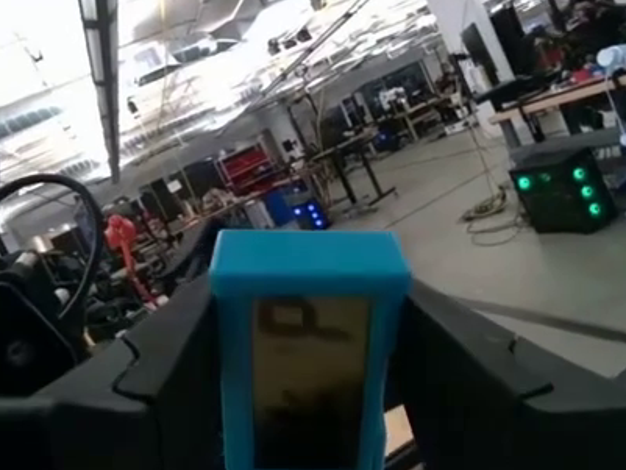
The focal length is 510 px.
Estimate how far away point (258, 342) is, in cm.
9.3
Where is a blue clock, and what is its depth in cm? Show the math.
Pixel: (311, 288)
Opposite edges: (222, 362), (386, 362)
Span in the image = 386 - 222 = 164 px
True span ≈ 3.1 cm
Distance = focal length * true span / span in the image = 510 * 3.1 / 164 = 9.6 cm
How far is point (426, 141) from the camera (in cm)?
603.2
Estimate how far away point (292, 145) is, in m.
5.804
